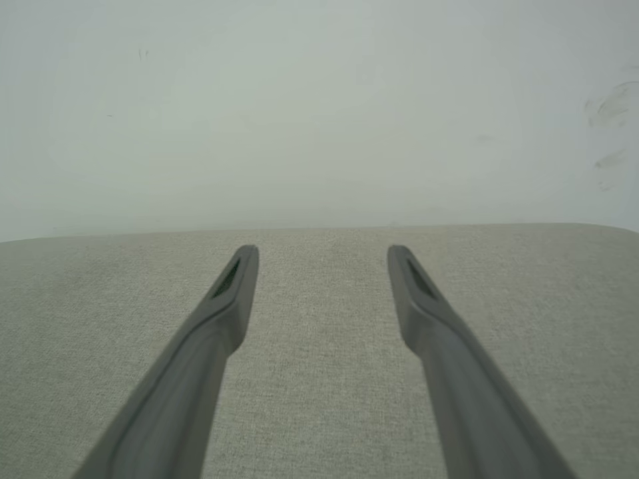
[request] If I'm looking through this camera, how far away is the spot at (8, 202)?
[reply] 710 mm
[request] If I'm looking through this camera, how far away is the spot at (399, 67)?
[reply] 486 mm
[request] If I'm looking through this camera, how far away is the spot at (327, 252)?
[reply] 391 mm
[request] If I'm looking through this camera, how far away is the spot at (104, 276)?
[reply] 394 mm
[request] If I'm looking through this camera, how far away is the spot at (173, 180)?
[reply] 628 mm
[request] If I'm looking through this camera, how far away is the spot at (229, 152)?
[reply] 584 mm
